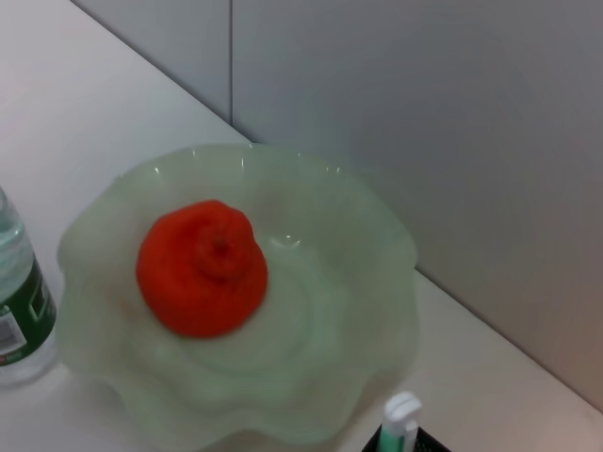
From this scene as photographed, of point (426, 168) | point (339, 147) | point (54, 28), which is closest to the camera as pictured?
point (426, 168)

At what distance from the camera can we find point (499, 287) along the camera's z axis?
0.38 meters

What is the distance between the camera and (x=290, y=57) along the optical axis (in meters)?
0.41

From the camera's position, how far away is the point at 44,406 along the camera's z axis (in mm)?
332

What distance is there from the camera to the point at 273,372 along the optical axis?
358 millimetres

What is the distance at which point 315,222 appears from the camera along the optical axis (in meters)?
0.41

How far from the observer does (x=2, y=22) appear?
1.882 ft

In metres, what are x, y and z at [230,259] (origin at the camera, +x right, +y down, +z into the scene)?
(-0.045, 0.019, 0.332)

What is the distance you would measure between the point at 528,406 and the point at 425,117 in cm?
19.6

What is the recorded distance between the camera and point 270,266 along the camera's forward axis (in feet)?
1.32

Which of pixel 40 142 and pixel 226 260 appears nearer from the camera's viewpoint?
pixel 226 260

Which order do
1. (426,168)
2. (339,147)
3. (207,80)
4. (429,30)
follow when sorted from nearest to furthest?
1. (429,30)
2. (426,168)
3. (339,147)
4. (207,80)

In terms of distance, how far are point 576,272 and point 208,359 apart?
224 millimetres

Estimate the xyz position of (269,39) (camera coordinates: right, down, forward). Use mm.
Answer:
(-27, -136, 414)

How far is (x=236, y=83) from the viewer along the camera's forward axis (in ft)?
1.55

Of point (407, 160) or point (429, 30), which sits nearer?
point (429, 30)

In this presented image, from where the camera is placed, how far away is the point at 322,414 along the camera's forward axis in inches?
12.94

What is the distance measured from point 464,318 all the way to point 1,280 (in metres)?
0.29

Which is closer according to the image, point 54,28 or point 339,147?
point 339,147

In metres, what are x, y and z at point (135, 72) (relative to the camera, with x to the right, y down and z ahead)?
(-0.163, -0.147, 0.542)

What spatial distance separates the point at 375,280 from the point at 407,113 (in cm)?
10.9

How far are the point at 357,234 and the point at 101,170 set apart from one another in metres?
0.21

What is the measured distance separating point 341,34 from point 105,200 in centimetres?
18.1
